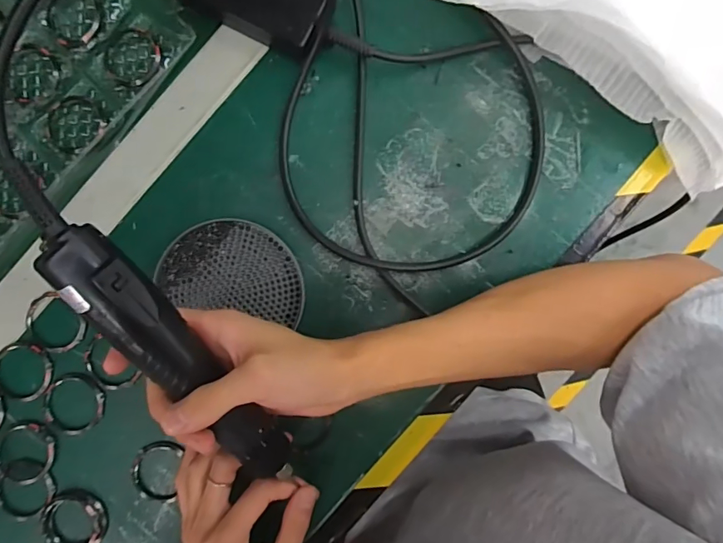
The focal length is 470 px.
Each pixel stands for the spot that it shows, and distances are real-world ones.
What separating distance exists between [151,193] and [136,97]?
0.255ft

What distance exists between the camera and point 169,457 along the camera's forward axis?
37.1 centimetres

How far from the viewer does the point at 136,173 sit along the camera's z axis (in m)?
0.36

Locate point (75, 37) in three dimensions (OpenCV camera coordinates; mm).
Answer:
(-233, -190, 363)

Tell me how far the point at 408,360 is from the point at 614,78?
25.8cm

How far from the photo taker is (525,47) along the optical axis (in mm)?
384

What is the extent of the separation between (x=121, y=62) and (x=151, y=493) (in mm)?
348

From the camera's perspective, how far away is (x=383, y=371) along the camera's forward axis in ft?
0.98

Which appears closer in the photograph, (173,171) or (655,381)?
(655,381)

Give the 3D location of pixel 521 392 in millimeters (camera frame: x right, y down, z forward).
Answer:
(186, 143, 575)

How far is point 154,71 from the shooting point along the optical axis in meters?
0.36

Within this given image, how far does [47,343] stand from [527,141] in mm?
419

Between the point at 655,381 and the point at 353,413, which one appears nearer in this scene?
the point at 655,381

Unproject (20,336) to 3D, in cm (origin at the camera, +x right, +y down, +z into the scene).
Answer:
(-27.7, 5.3, 35.8)

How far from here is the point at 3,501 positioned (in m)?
0.35

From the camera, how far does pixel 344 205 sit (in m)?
0.38

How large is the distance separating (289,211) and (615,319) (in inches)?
9.41

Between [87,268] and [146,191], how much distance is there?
0.497 feet

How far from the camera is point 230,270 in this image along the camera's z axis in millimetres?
362

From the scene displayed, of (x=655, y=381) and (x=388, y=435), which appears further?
(x=388, y=435)

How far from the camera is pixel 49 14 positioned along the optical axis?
0.36 m
